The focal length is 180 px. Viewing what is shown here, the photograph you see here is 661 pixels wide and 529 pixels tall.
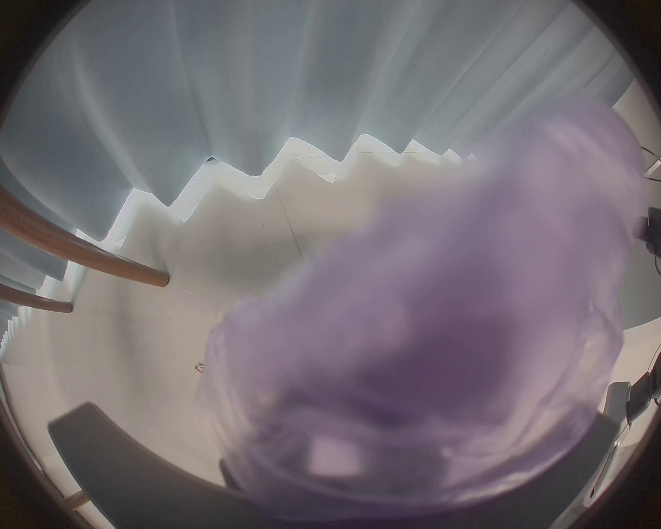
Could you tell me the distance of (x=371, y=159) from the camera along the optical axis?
477mm

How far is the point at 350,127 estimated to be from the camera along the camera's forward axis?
0.31 metres

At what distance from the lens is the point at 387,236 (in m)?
0.41

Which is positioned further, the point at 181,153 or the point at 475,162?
the point at 475,162

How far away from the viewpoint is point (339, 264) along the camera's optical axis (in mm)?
357

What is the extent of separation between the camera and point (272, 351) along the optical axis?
283 millimetres

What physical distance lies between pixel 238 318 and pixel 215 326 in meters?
0.04

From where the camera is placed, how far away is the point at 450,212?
0.49m

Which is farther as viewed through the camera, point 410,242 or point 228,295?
point 410,242

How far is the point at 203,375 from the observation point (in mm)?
243

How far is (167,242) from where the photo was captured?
28.8 cm

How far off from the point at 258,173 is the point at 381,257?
322mm

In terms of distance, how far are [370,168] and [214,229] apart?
0.43m

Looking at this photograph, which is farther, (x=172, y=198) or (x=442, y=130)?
(x=442, y=130)

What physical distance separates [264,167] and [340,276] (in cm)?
27.9

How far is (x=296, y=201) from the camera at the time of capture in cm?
37.8

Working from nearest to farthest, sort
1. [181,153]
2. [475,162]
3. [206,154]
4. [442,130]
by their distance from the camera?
[181,153] → [206,154] → [442,130] → [475,162]

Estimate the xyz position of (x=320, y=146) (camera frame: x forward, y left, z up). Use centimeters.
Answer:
(37.8, 2.5, 28.7)

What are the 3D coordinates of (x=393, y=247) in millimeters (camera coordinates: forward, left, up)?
(398, -144, 43)

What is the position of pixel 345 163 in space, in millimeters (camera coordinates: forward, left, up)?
(448, -40, 282)

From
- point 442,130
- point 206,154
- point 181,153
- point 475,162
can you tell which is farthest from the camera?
point 475,162

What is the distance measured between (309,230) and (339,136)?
0.22 metres

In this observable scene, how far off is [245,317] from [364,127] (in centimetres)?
56.9
